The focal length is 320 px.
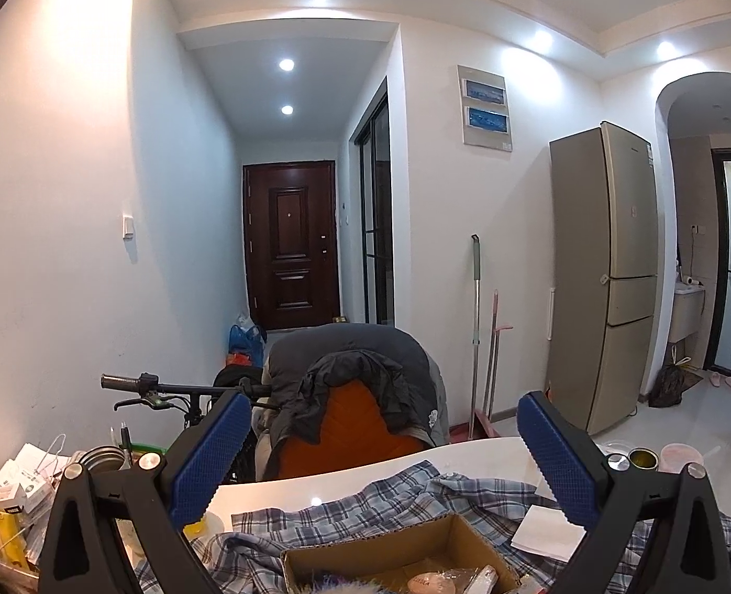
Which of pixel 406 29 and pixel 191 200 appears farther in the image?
pixel 191 200

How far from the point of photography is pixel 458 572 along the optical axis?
24.0cm

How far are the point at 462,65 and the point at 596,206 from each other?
1.081m

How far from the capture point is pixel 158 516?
0.153 feet

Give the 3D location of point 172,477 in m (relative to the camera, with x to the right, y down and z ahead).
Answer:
(-0.050, 0.045, 0.061)

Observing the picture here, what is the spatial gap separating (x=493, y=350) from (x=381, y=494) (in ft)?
4.131

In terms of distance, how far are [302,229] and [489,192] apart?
288.3 cm

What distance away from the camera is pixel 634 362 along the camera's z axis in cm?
140.1

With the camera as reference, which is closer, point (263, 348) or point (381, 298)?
point (381, 298)

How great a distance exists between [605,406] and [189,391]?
78.92 inches

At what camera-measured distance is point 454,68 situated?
4.650 feet

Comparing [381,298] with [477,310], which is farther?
[381,298]

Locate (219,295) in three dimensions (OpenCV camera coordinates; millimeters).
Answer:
(-1263, -18, 2588)

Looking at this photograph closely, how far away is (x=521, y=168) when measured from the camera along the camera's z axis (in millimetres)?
1589

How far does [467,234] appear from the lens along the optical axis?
62.38 inches

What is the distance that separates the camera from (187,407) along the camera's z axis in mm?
671

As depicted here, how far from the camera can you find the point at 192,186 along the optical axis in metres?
1.872

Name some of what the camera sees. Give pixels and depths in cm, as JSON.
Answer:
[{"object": "dark jacket", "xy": [353, 392], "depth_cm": 76.7}]
